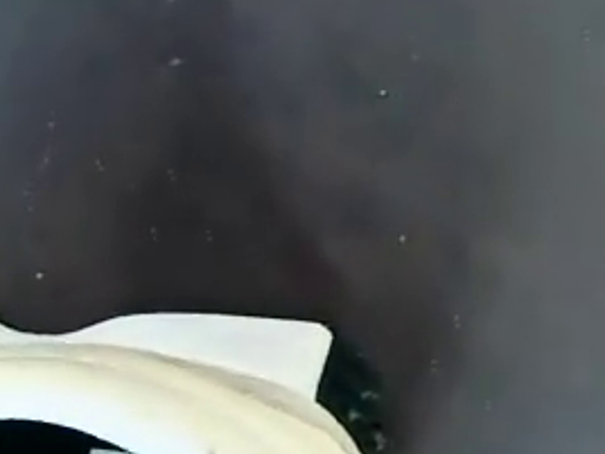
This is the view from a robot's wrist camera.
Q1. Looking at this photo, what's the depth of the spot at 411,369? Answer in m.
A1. I'd estimate 0.152 m.

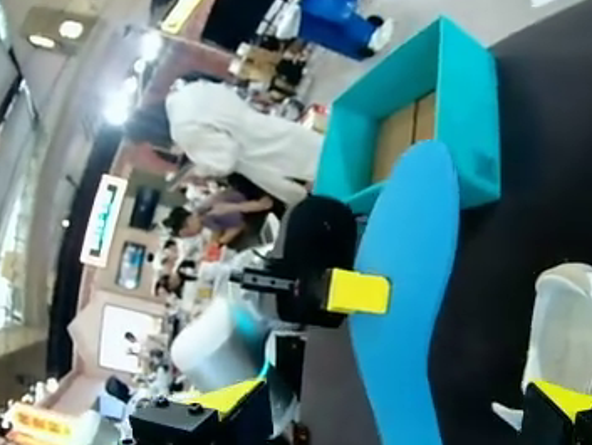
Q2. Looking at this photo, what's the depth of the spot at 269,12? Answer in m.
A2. I'd estimate 5.685 m.

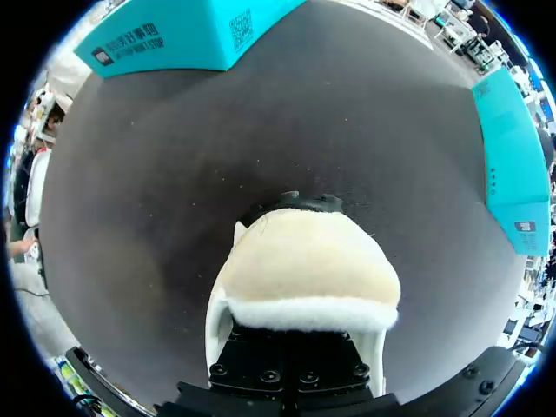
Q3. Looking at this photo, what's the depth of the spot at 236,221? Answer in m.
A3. I'd estimate 0.146 m.

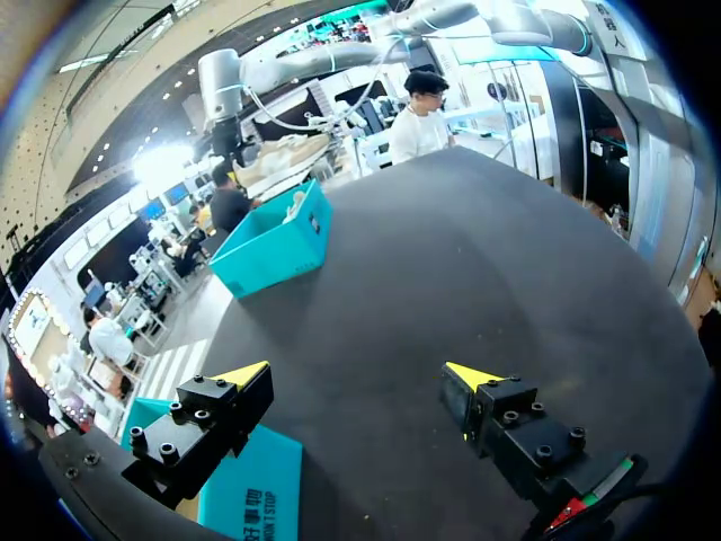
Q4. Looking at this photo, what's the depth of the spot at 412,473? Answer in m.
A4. I'd estimate 0.185 m.

